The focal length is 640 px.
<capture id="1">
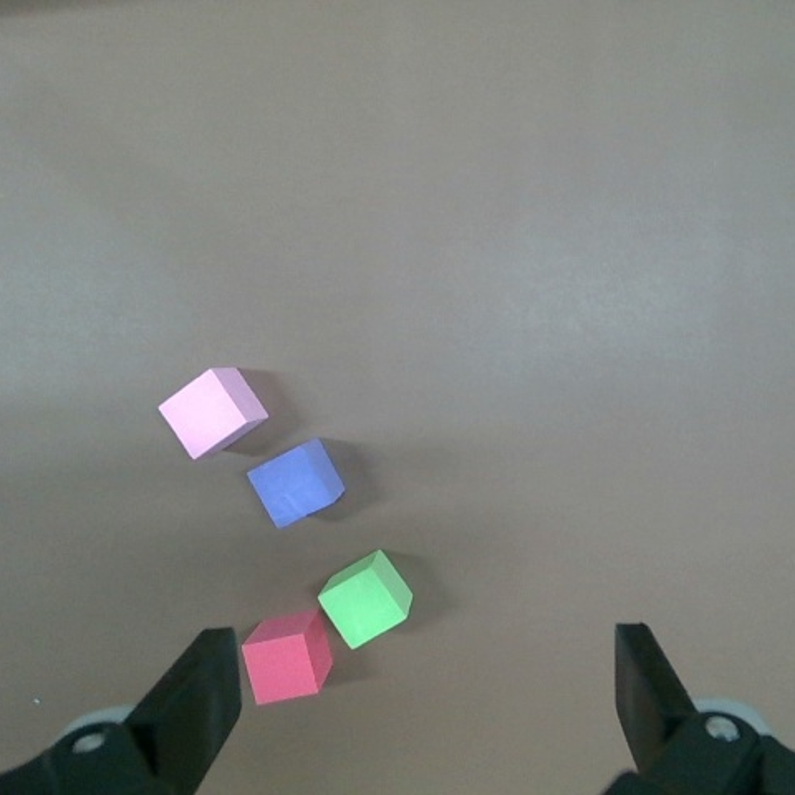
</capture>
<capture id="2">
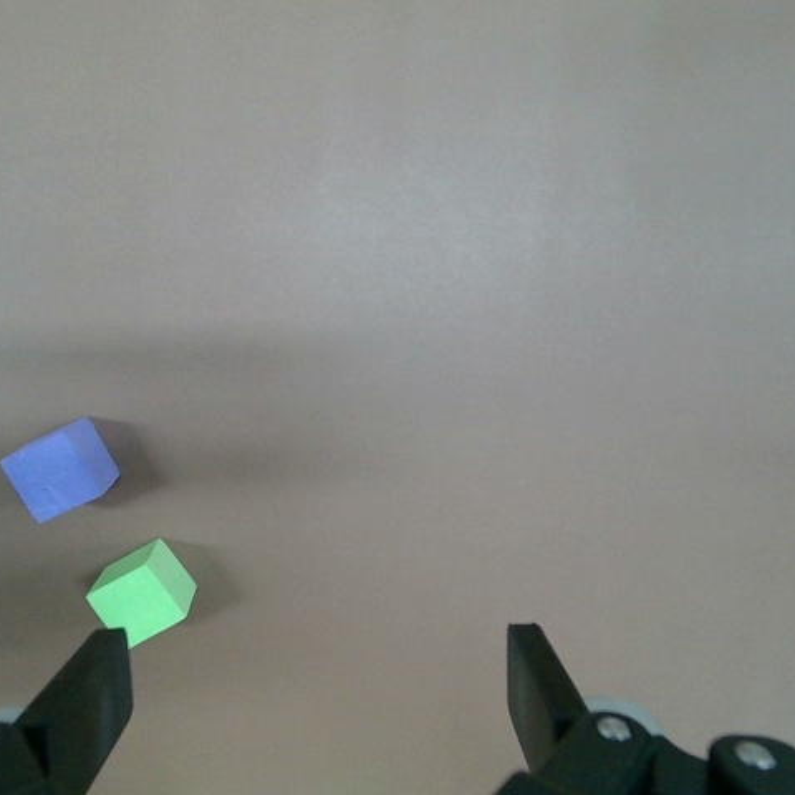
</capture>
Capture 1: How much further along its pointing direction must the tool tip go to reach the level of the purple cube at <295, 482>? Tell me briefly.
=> That'd be 414 mm.
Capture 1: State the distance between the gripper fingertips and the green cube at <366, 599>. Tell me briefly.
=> roughly 447 mm
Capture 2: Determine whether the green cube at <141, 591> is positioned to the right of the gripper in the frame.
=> No
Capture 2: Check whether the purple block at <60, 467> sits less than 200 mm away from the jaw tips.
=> No
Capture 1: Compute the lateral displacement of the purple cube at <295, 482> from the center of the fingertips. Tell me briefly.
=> About 144 mm to the left, I think.
